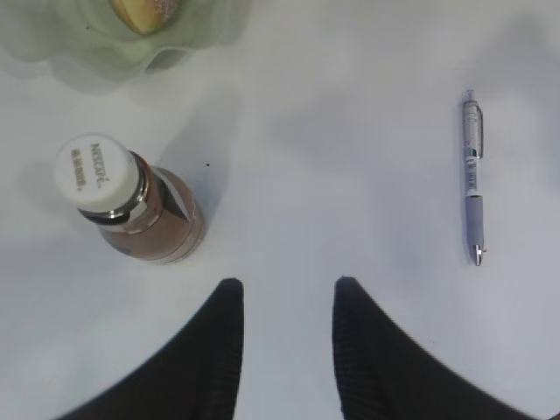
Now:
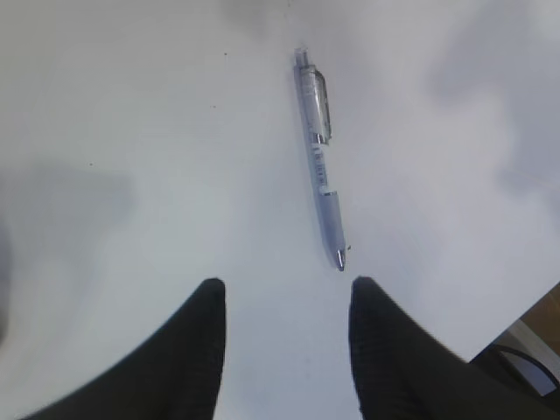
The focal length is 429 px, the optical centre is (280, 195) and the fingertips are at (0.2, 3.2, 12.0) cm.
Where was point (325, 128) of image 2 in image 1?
[479, 147]
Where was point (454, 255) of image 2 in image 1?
out of view
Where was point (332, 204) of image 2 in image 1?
[476, 204]
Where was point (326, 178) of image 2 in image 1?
[476, 183]
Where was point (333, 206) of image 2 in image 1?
[477, 207]
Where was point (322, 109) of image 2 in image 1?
[478, 134]
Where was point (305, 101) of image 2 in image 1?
[465, 127]
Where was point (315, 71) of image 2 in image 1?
[476, 105]
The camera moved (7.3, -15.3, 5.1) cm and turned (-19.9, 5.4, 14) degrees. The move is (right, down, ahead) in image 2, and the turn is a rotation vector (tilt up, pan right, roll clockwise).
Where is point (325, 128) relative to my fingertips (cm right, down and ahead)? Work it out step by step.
Match in image 1: (479, 147)
Lens distortion: small
With the camera's turn undone = (479, 147) rotated by (19.9, -5.4, -14) degrees = (415, -59)
Parallax in y = -59 - 128 = -187 px
Pixels from centre = -59 - 195 = -254 px
Depth = (focal length · move down - pixels from centre · move ahead) / parallax = (429 · (-15.3) - (-254) · 5.1) / (-187) = (-6563.7 - (-1295.4)) / (-187) = -5268.3 / (-187) = 28.2 cm
Right of the camera = (x - centre x) · depth / focal length = (325 - 280) · 28.2 / 429 = 3.0 cm
Down from the camera = (y - centre y) · depth / focal length = (128 - 195) · 28.2 / 429 = -4.4 cm
Offset = (right, down, depth) - fingertips = (3.0, -4.4, 28.2) - (0.2, 3.2, 12.0) = (2.8, -7.6, 16.2) cm
Between the fingers? no
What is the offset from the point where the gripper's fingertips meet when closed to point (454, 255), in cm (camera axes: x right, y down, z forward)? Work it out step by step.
Match in image 1: out of view, so can't triangulate
Estimated depth ≈ 31.3 cm
Right of the camera = (x - centre x) · depth / focal length = (454 - 280) · 31.3 / 429 = 12.7 cm
Down from the camera = (y - centre y) · depth / focal length = (255 - 195) · 31.3 / 429 = 4.4 cm
Offset = (right, down, depth) - fingertips = (12.7, 4.4, 31.3) - (0.2, 3.2, 12.0) = (12.5, 1.2, 19.3) cm
Between the fingers? no
